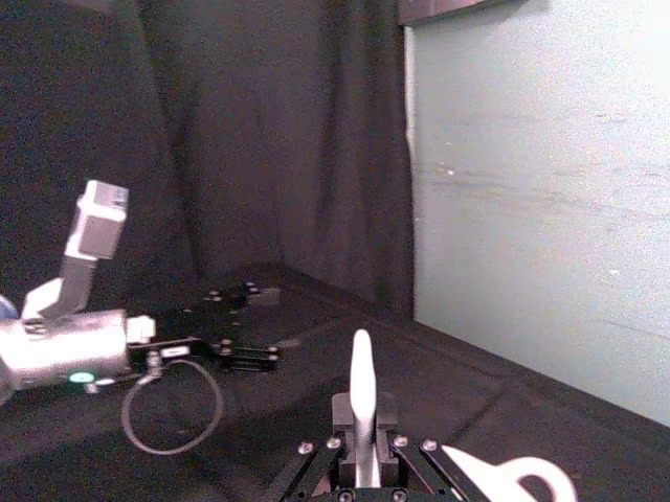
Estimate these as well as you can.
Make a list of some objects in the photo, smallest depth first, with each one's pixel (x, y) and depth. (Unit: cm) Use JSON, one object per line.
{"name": "white handled object", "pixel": [362, 375], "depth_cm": 13.3}
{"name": "white handled object", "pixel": [499, 483], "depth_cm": 27.7}

